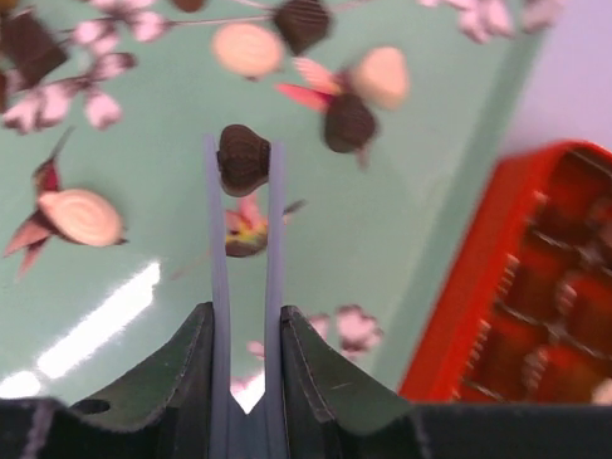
The physical width of the chocolate at (x=300, y=19) comes out to 1 in.
The chocolate at (x=300, y=19) appears at a camera distance of 10 in.
